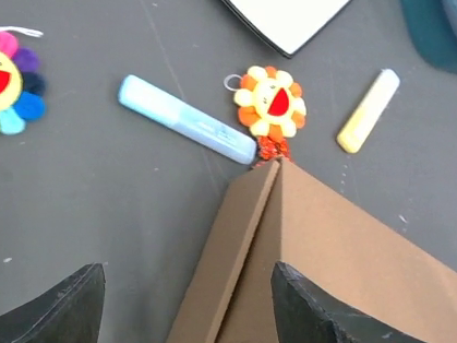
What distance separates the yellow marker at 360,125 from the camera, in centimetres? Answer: The yellow marker at 360,125 sits about 40.6 cm away.
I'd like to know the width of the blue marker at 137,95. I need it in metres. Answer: Just about 0.021 m.
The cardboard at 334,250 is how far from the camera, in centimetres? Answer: Around 27.2 cm.
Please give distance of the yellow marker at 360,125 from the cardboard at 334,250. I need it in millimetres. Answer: Around 188 mm, point to point.
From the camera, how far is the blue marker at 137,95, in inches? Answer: Roughly 12.1 in.
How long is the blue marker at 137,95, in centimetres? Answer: Somewhere around 11.8 cm.
